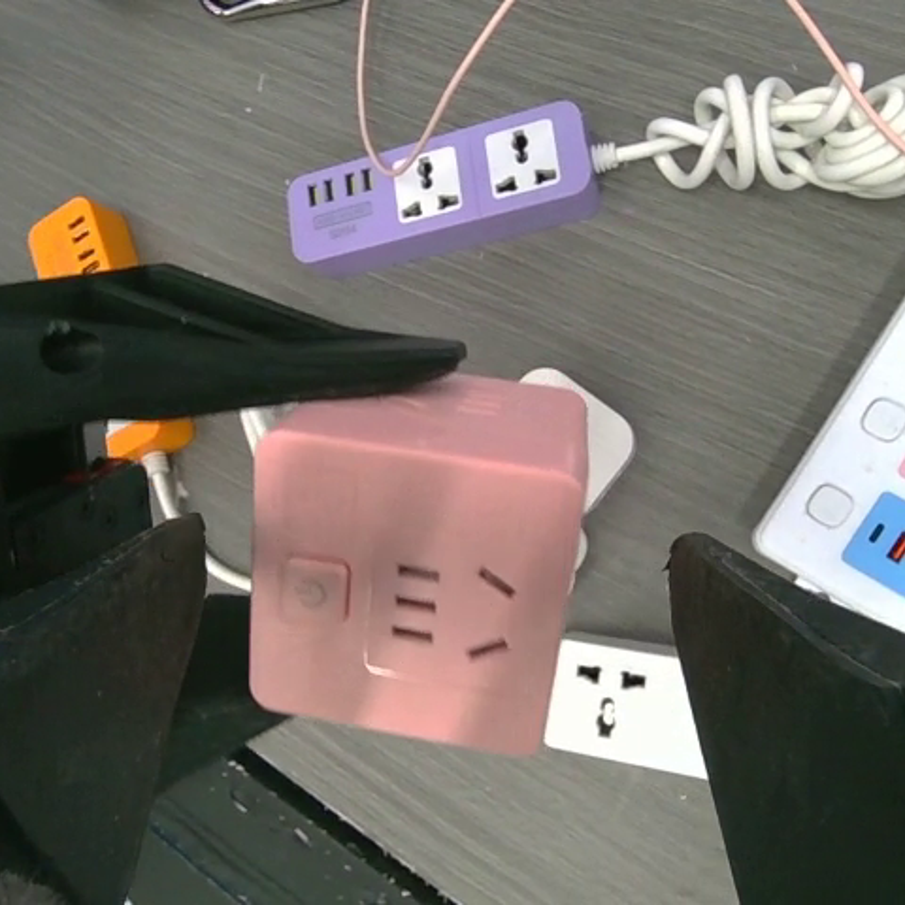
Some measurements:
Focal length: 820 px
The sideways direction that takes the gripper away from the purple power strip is left.
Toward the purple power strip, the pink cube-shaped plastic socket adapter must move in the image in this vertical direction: up.
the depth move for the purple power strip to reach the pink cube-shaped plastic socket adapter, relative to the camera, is closer
